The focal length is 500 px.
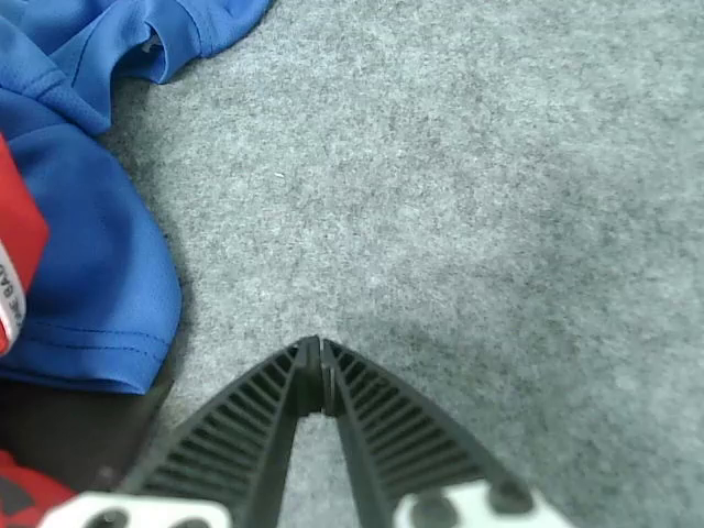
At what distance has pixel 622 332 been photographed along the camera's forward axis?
15.6cm

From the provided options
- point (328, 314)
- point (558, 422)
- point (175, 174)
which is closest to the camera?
point (558, 422)

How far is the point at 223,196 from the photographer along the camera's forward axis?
189mm

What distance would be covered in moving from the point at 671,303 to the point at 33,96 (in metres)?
0.214

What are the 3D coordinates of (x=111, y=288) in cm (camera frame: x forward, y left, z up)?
(16.5, 7.9, -0.8)

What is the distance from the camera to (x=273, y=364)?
114 millimetres

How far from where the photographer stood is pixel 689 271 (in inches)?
6.31

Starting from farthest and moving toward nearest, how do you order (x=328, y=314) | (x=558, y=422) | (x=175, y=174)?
1. (x=175, y=174)
2. (x=328, y=314)
3. (x=558, y=422)

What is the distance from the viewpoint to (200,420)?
92 mm

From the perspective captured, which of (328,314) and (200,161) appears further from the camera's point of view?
(200,161)

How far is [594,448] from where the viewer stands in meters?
0.145

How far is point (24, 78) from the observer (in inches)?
6.22

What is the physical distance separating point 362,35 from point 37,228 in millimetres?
145

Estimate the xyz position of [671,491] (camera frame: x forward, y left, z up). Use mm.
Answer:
(139, -90, -63)

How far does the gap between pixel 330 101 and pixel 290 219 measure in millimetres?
54

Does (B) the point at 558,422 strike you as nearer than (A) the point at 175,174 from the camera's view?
Yes

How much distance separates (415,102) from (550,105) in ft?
0.166

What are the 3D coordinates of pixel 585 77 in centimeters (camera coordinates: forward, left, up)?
(19.1, -9.0, 7.2)

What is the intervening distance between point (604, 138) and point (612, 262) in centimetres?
4.8

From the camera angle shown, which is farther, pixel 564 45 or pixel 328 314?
pixel 564 45

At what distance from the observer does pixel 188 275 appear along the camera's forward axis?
7.05 inches

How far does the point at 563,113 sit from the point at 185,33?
0.496ft

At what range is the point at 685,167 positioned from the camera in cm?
17.3
